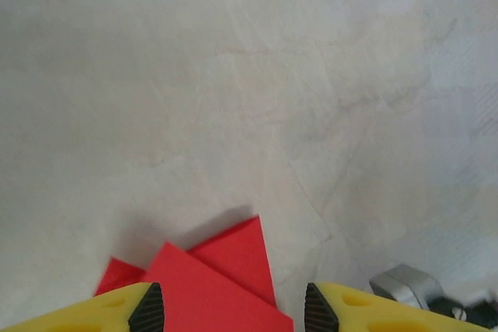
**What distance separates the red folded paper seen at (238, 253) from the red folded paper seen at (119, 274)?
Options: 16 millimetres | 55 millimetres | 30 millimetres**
55 millimetres

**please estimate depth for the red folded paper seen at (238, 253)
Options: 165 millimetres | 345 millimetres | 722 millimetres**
165 millimetres

